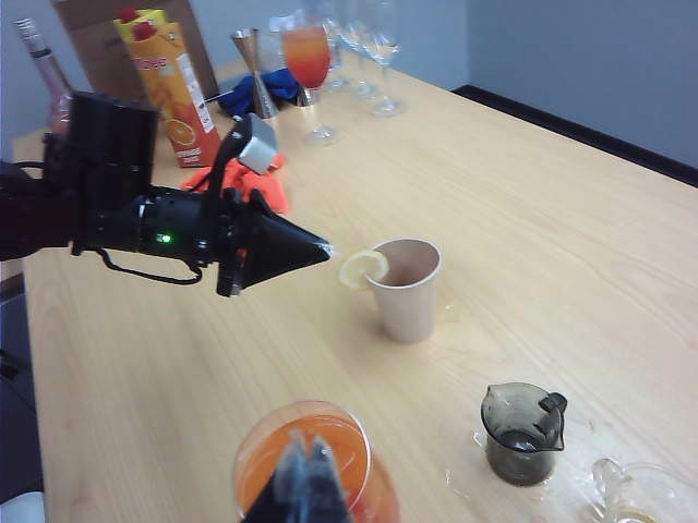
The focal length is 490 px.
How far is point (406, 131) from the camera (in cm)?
88.2
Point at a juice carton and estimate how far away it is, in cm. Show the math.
Position in the image: (165, 76)
Edge pixels: (148, 95), (194, 74)
Size in the image = √((194 - 148)² + (95 - 74)²) = 51 px
Actual size ≈ 8.0 cm
Distance from the camera = focal length · actual size / size in the image = 490 · 8.0 / 51 = 76.9 cm
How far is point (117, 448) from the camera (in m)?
0.477
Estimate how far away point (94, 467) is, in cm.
46.4
